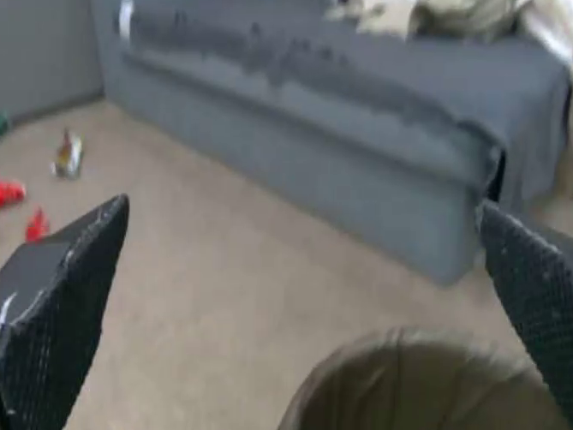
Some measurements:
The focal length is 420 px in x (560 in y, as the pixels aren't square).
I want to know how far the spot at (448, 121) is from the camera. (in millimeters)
709 mm
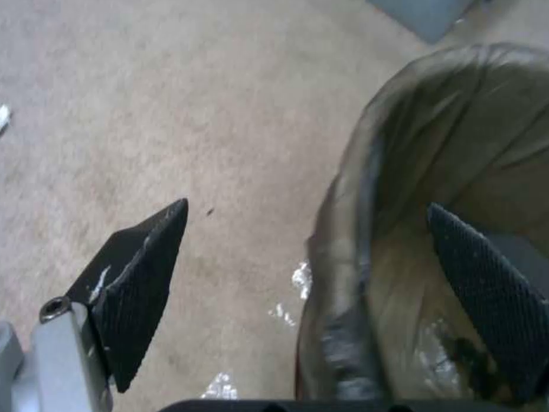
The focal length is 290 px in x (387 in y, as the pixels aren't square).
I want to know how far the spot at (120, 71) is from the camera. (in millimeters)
503 mm
